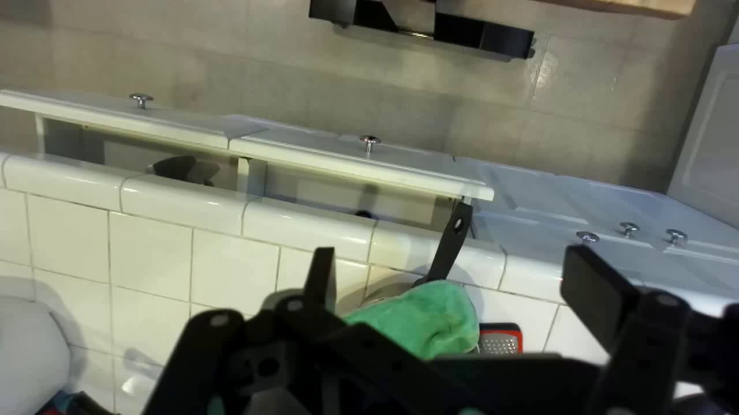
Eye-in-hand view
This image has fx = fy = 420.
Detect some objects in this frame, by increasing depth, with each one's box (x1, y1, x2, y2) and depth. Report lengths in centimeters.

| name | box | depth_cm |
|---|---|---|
| black handled pan | [360, 202, 473, 307] | 43.5 |
| green cloth | [344, 281, 479, 360] | 46.0 |
| red metal grater | [478, 323, 523, 355] | 49.8 |
| white cabinet | [473, 213, 726, 301] | 52.5 |
| white plastic container | [0, 297, 70, 415] | 55.3 |
| white cabinet | [667, 251, 739, 293] | 57.1 |
| black kitchen utensil | [152, 156, 196, 181] | 67.7 |
| white cabinet | [456, 157, 590, 225] | 88.8 |
| white cabinet | [557, 176, 739, 257] | 91.1 |
| white cabinet | [668, 44, 739, 227] | 104.6 |
| black metal frame | [309, 0, 535, 59] | 116.2 |

